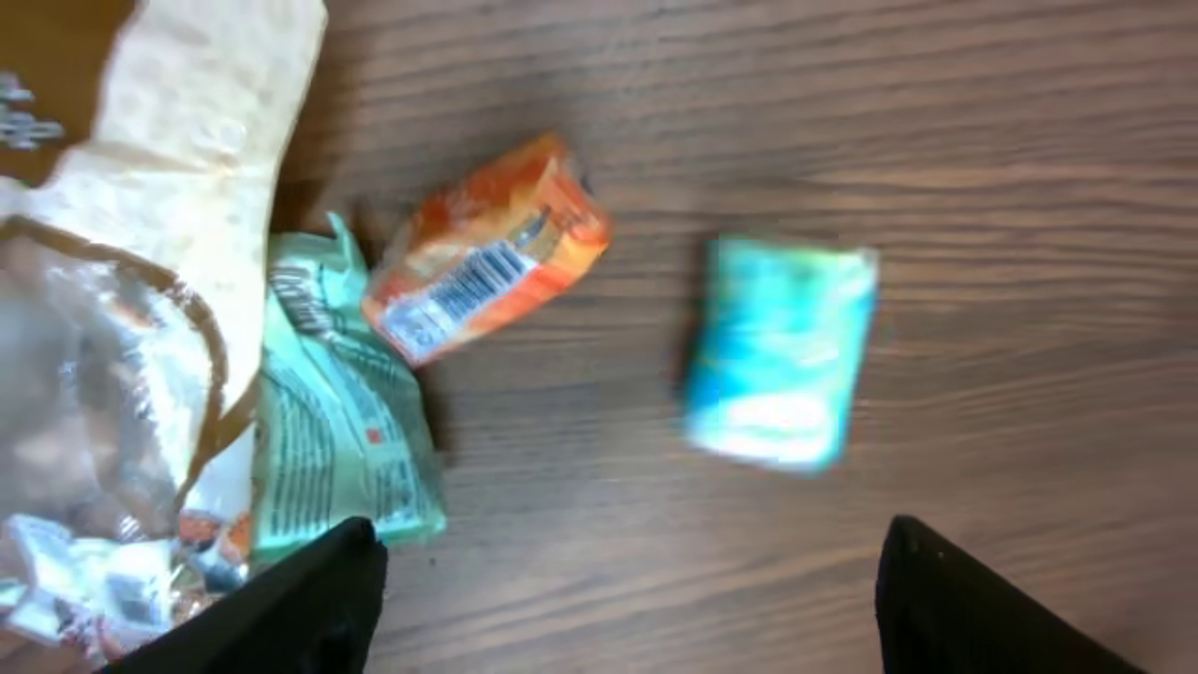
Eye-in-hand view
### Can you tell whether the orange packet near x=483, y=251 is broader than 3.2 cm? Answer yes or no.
Yes

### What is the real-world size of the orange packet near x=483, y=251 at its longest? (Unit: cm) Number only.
7

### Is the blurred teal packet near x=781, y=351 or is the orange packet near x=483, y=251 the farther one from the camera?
blurred teal packet

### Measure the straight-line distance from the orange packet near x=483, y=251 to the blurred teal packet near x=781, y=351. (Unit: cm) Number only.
11

